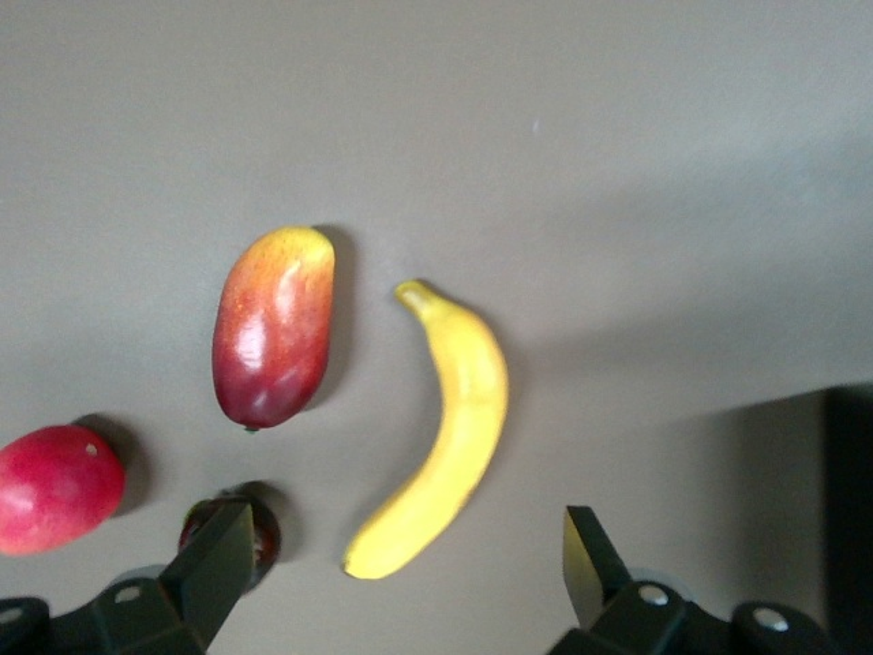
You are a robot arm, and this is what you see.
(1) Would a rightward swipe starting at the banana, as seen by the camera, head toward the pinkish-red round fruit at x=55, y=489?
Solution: No.
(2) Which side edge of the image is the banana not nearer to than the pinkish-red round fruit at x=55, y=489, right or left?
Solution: Left.
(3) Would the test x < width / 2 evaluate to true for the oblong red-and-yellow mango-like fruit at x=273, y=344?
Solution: Yes.
